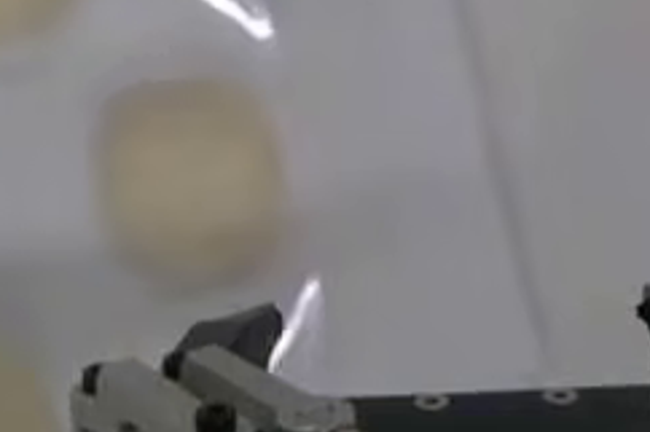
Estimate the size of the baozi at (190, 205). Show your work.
Physical span ≈ 8.9 cm
Edges: (190, 81), (190, 280)
Apparent span = 280 - 81 = 199 px
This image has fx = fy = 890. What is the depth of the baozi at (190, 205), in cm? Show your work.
Distance from the camera = focal length × physical span / apparent span = 890 × 8.9 / 199 = 39.8 cm
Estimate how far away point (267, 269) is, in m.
0.414
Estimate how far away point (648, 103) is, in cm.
49.3
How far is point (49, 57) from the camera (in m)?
0.355
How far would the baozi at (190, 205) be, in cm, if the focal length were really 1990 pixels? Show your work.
Distance from the camera = focal length × physical span / apparent span = 1990 × 8.9 / 199 = 89.0 cm
